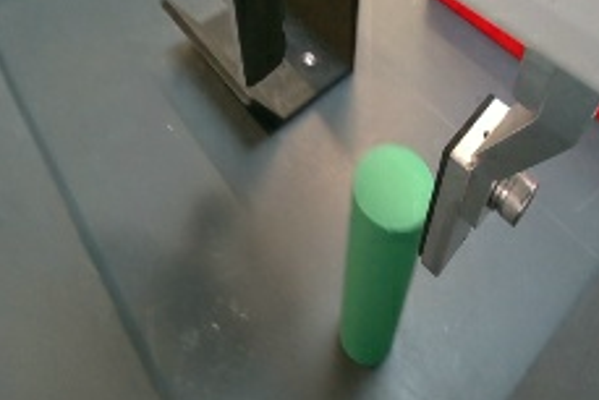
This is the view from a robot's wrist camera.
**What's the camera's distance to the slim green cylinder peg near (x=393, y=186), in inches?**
6.2

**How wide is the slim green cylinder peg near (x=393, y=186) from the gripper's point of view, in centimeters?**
2.6

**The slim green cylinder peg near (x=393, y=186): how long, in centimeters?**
10.3

